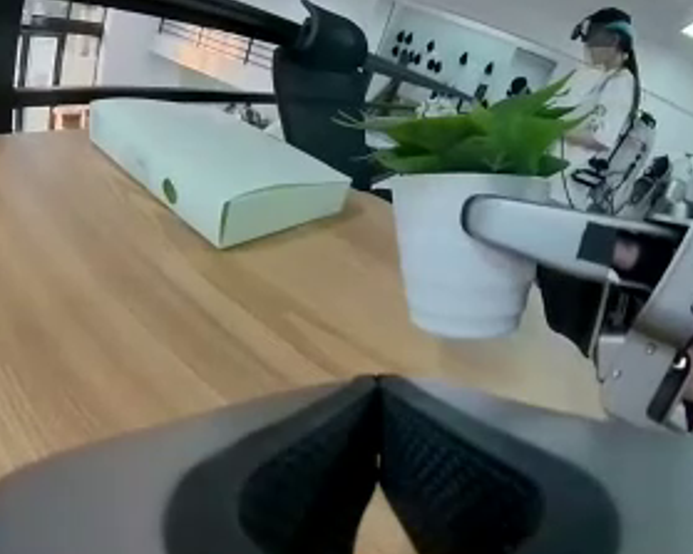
pixel x=535, y=26 depth (cm) = 402
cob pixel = Cob not found.
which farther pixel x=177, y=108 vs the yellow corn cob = Not visible.
